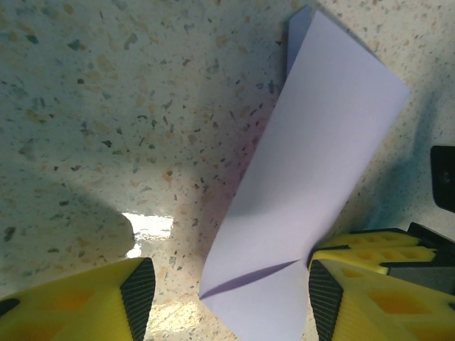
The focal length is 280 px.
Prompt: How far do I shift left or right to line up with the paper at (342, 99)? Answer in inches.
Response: 2.1 inches right.

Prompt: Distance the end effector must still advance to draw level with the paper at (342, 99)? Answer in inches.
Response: 2.7 inches.

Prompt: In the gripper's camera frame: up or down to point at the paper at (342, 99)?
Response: Up.

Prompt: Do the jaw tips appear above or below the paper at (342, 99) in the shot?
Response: Below.

